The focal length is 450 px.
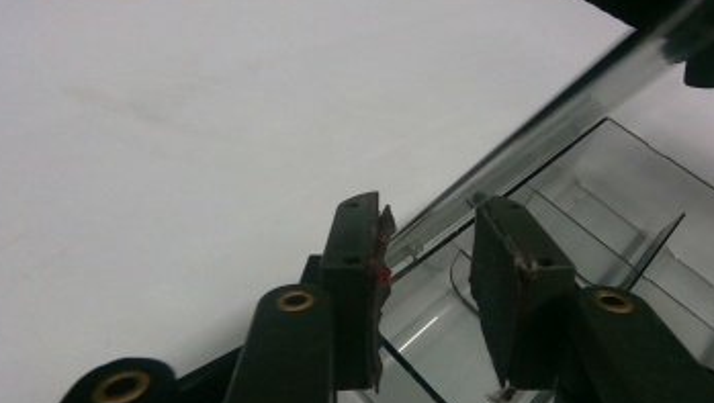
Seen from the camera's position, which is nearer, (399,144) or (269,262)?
(269,262)

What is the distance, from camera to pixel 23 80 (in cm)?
24.5

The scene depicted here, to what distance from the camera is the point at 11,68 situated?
0.818 ft

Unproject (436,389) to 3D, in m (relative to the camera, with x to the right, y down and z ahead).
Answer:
(0.030, 0.072, 0.165)

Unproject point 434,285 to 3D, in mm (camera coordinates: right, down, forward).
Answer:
(34, 37, 192)

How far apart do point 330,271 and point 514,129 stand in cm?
24.2

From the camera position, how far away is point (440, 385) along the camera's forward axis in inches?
6.52

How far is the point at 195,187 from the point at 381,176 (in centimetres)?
9.2

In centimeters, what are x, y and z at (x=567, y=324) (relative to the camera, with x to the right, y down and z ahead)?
(3.5, 2.0, 7.0)

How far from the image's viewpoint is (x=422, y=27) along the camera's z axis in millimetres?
353

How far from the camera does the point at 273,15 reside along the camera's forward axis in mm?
329

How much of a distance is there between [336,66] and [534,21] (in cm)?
21.3

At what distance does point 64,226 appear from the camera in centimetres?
19.1

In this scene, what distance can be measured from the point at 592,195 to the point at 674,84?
19.9cm

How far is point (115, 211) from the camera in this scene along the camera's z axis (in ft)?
0.654

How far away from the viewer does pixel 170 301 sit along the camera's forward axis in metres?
0.176

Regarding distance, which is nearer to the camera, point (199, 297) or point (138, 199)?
point (199, 297)

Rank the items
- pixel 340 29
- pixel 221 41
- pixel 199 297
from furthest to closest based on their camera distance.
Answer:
1. pixel 340 29
2. pixel 221 41
3. pixel 199 297

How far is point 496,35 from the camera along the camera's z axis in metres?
0.366

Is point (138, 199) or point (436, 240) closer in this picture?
point (436, 240)

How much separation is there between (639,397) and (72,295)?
187mm

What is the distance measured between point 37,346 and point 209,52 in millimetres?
193

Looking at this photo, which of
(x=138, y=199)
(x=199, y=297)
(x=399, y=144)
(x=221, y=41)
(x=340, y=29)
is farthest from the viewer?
(x=340, y=29)
